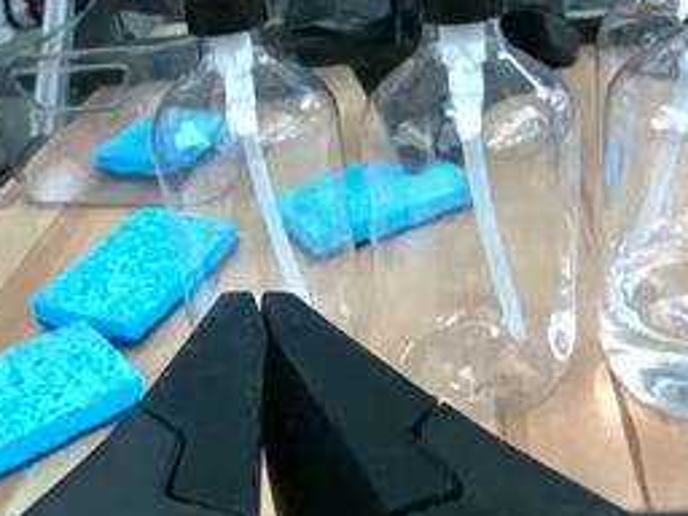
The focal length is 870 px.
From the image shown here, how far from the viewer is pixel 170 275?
1.395 ft

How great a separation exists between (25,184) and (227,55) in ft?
0.91

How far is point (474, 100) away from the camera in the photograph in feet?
0.90

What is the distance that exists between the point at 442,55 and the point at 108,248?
23.7 centimetres

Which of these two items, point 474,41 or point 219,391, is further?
point 474,41

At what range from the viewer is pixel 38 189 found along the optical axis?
20.64 inches

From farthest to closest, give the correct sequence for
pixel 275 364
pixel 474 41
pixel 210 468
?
pixel 474 41 > pixel 275 364 > pixel 210 468

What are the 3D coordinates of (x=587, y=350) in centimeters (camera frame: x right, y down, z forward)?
(9.4, 3.6, 37.2)

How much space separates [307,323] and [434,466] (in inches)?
1.25

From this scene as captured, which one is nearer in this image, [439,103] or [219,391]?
[219,391]

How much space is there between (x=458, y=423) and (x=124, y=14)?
662 mm

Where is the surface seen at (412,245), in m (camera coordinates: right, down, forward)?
(0.021, -0.004, 0.298)

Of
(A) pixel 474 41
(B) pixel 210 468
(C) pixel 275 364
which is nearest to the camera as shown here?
(B) pixel 210 468

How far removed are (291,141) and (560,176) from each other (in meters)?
0.09

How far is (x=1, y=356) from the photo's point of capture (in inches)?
14.64

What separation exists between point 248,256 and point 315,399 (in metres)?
0.24

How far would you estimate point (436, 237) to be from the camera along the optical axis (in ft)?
0.96

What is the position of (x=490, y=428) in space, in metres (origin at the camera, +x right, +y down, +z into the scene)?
(0.051, 0.062, 0.337)

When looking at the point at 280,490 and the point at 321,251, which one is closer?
the point at 280,490

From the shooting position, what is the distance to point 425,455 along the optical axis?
0.229ft

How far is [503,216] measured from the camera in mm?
288

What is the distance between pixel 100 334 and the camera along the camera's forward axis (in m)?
0.38

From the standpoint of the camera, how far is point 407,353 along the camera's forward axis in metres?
0.32
